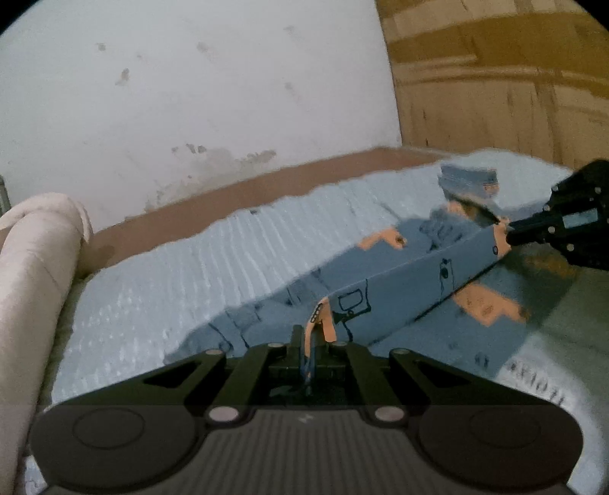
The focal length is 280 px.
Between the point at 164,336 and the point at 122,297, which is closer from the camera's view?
the point at 164,336

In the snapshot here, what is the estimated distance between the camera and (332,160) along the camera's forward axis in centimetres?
129.0

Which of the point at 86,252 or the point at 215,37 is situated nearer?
the point at 86,252

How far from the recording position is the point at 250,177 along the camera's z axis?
129.4 cm

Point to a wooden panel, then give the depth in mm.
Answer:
[502, 84], 708 mm

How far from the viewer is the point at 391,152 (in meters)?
1.24

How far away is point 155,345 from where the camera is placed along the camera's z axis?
0.850 feet

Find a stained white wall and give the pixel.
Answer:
(190, 95)

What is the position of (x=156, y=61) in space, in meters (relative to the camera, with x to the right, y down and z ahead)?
(-0.710, -0.939, 0.928)

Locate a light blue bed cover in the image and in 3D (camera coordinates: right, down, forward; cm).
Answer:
(213,274), at (-12.9, 1.7, 37.1)

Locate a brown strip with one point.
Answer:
(267, 183)

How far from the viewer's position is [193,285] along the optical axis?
0.35m

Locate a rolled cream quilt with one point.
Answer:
[34, 274]

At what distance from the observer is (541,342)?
151 millimetres

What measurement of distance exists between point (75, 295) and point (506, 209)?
78.5 cm

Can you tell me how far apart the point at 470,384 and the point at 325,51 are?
61.47 inches

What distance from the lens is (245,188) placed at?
1.11m

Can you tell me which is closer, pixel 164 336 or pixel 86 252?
pixel 164 336

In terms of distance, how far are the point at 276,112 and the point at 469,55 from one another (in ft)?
3.08

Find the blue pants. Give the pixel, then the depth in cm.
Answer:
[411,289], 20.0 cm

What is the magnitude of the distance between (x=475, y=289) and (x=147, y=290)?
415 mm

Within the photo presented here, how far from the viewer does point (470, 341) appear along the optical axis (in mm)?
180

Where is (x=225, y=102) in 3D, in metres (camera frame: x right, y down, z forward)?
(-0.388, -0.749, 1.133)
